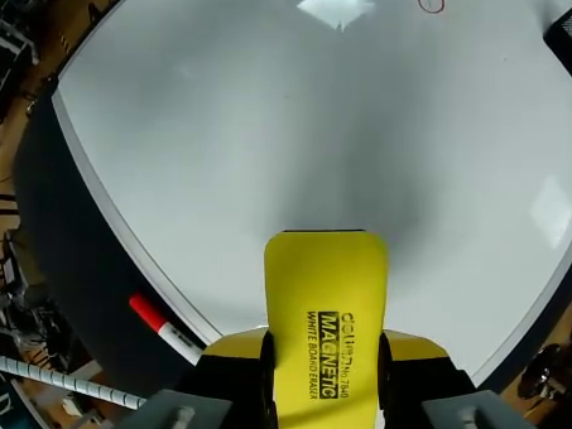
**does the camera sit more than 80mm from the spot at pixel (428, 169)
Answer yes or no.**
Yes

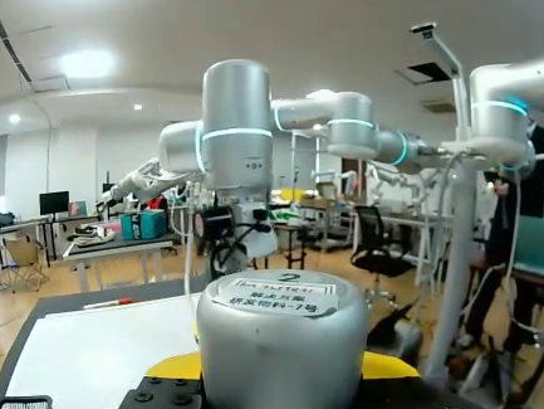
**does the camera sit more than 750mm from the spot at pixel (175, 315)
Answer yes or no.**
No

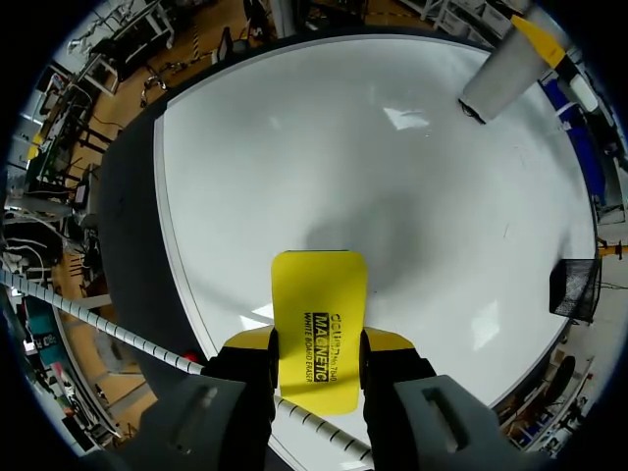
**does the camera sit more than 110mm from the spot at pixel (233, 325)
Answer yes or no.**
Yes

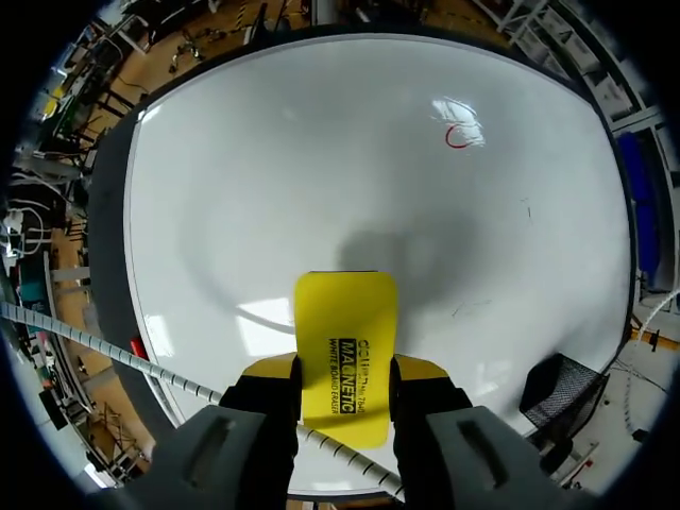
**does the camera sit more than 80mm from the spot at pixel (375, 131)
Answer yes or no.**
Yes

